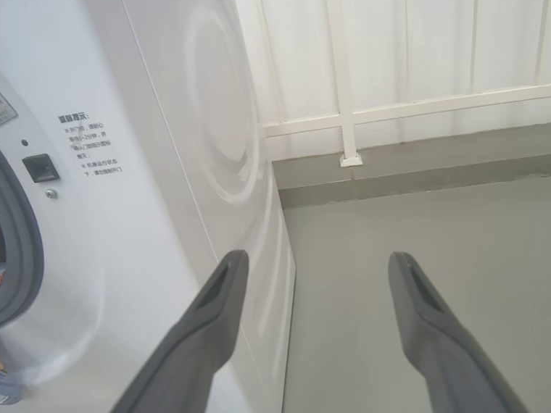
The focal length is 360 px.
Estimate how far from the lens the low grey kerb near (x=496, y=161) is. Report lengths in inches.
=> 40.5 in
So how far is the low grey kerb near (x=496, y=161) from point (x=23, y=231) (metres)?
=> 1.143 m
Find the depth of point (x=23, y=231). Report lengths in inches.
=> 13.4 in
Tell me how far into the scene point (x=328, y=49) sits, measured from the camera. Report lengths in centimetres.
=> 112.4 cm
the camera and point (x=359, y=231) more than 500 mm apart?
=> yes
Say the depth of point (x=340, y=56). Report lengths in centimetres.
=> 108.1 cm
